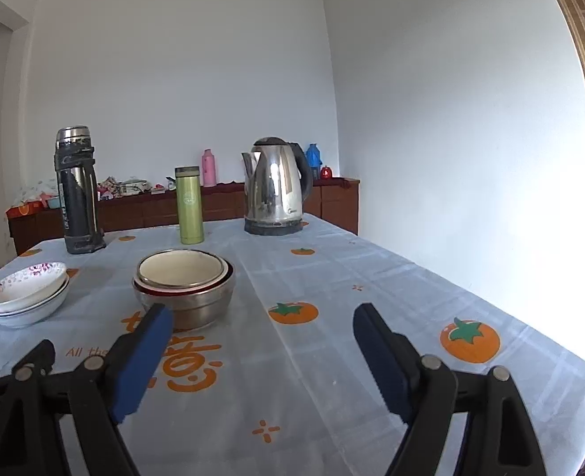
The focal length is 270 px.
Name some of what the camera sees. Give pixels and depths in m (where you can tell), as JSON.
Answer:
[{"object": "bowls", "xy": [184, 286], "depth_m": 0.265}, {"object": "plates", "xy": [26, 293]}]

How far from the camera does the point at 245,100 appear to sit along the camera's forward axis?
2.508m

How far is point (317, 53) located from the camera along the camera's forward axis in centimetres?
257.7

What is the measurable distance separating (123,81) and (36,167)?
139.0 cm

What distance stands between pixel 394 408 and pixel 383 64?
97.81 inches

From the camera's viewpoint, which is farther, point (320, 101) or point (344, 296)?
point (320, 101)

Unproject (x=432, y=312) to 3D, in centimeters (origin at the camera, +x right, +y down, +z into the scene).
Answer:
(18.9, 9.7, 31.8)

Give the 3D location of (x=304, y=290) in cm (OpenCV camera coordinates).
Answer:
(1.9, 7.7, 39.8)

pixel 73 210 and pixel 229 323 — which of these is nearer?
pixel 229 323

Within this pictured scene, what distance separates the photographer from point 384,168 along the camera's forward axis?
2218 millimetres

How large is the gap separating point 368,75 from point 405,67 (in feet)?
1.693

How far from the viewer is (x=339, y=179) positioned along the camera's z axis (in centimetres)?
268.2

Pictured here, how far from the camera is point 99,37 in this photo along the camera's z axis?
5.867ft

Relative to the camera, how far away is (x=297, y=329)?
0.304 metres

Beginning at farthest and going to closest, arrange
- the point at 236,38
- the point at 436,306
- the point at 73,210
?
the point at 236,38, the point at 73,210, the point at 436,306

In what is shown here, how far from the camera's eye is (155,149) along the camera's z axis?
2.348 meters

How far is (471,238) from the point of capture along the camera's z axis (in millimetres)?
1434

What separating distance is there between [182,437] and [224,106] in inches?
110.37
